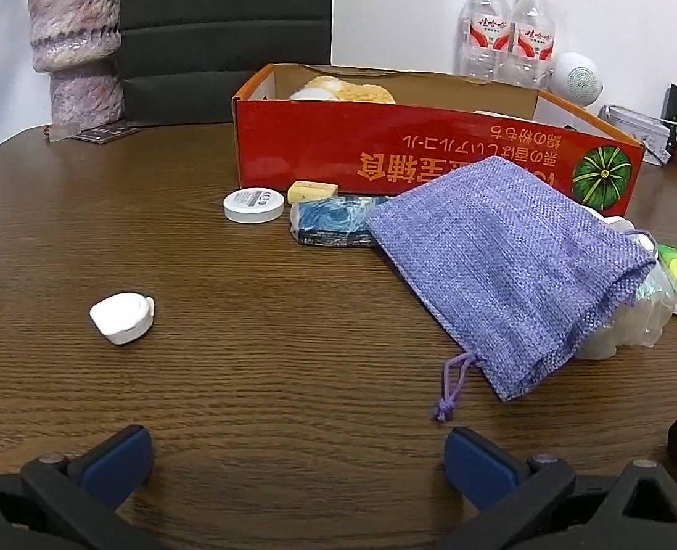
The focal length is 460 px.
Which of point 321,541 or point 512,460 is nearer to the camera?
point 512,460

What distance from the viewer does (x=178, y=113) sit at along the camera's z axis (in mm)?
508

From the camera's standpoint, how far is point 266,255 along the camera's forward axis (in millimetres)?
260

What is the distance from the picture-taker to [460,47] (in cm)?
56.5

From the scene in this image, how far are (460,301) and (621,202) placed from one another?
23.9cm

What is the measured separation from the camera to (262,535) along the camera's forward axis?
0.403ft

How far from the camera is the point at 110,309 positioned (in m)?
0.191

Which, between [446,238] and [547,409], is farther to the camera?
[446,238]

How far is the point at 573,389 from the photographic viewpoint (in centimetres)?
18.2

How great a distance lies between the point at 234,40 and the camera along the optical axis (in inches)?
18.64

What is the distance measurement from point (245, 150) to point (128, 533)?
0.933ft

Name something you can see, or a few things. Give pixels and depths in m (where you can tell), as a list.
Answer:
- blue packet [333, 220]: 0.268 m
- purple drawstring pouch [506, 269]: 0.196 m
- yellow block [313, 190]
- small white cap [122, 317]: 0.187 m
- red cardboard box [432, 158]: 0.319 m
- white round tin [253, 206]: 0.296 m

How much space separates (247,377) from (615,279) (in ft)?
0.495

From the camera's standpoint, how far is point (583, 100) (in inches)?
21.82

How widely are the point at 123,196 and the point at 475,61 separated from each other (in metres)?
0.473

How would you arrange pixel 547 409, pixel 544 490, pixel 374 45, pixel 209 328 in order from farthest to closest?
pixel 374 45 → pixel 209 328 → pixel 547 409 → pixel 544 490

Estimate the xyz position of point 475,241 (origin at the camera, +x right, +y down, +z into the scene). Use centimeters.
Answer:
(6.6, -1.7, 21.7)

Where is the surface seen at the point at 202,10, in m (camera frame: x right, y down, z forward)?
(-0.147, -0.309, 0.452)
